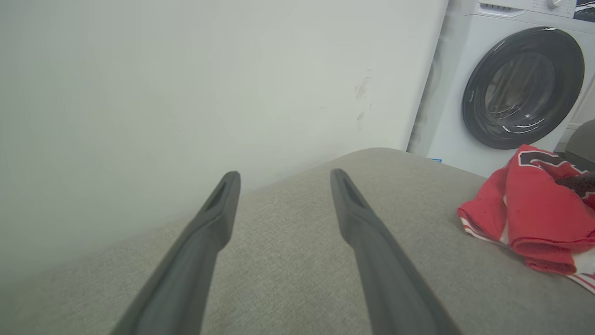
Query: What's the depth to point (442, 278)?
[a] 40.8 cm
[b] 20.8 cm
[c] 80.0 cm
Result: [b] 20.8 cm
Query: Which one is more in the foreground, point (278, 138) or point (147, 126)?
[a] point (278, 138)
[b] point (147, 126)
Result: [b] point (147, 126)
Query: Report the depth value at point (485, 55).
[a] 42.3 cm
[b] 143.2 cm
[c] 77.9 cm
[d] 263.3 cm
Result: [c] 77.9 cm
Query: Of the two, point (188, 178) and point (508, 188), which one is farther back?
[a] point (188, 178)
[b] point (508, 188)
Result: [a] point (188, 178)
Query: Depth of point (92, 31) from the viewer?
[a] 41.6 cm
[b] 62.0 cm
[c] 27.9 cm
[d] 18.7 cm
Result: [c] 27.9 cm
